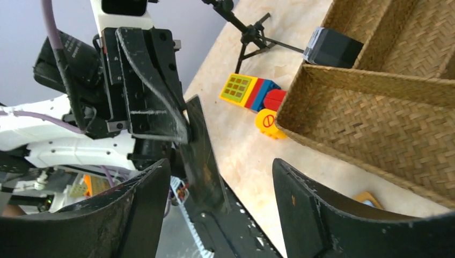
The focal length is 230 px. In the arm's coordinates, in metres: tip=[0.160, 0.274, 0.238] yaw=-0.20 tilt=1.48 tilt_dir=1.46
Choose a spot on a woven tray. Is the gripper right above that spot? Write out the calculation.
Woven tray: at (373, 117)
Where the gripper would land: (352, 217)
Error right in the picture ~ 0.062 m
Error up in the picture ~ 0.117 m
Picture right, in the arm's axes = (cos(yaw), sin(yaw)) = (cos(-0.20), sin(-0.20)) = (0.980, -0.199)
Picture up, in the arm's axes = (-sin(yaw), cos(yaw)) = (0.199, 0.980)
Move = error right * picture right + error up * picture up = 0.062 * (0.980, -0.199) + 0.117 * (0.199, 0.980) = (0.084, 0.102) m
Target = tip + move = (0.160, 0.274) + (0.084, 0.102) = (0.244, 0.376) m
Distance to move = sqrt(0.084**2 + 0.102**2) = 0.132 m
Lined up (within 0.02 m)? 0.132 >= 0.02, so no
